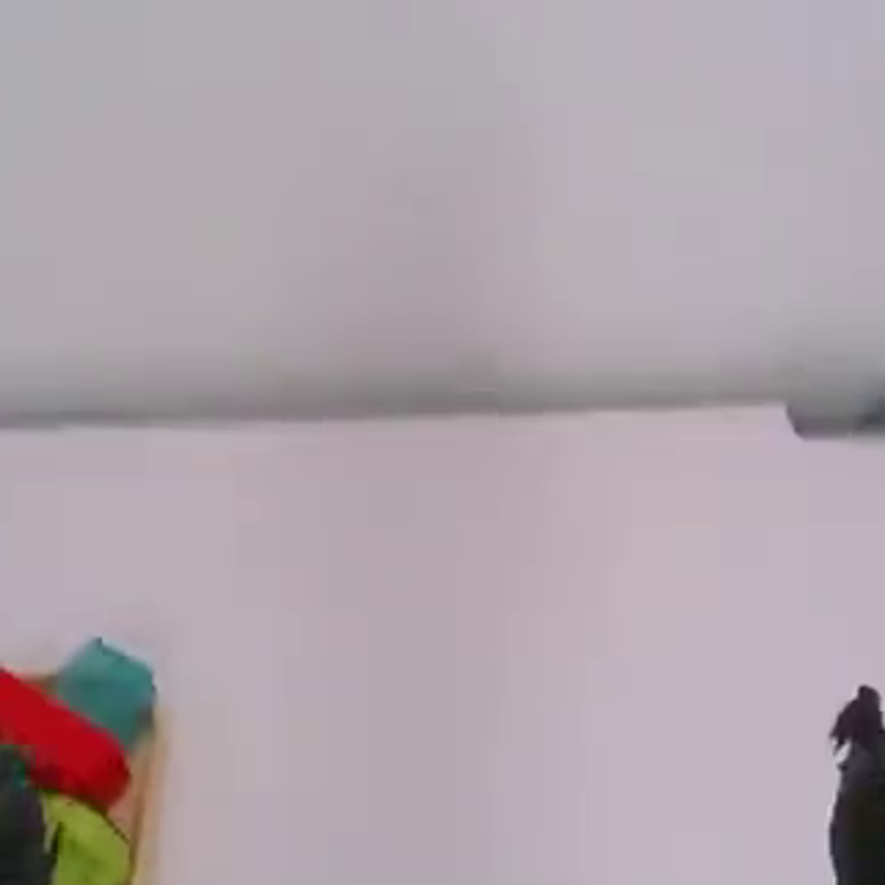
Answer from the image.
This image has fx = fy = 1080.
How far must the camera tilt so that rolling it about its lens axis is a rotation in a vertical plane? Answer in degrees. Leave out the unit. 44
